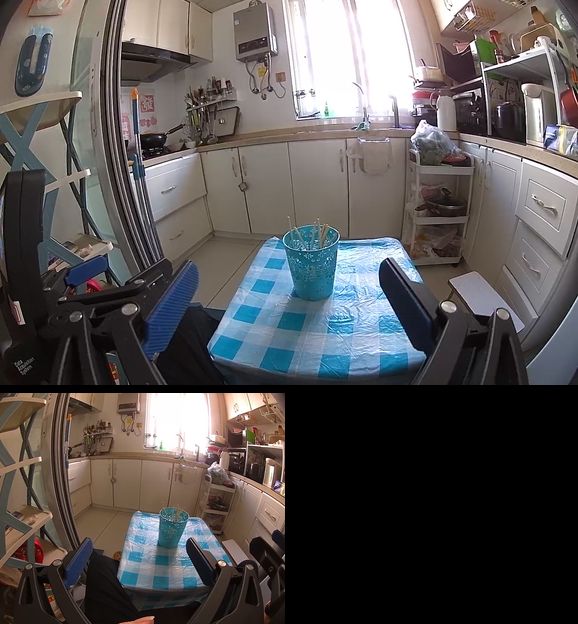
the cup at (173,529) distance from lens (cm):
45.0
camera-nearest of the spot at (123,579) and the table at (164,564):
spot at (123,579)
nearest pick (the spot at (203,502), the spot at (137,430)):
spot at (203,502)
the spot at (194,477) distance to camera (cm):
111.7
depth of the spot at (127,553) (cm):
46.7
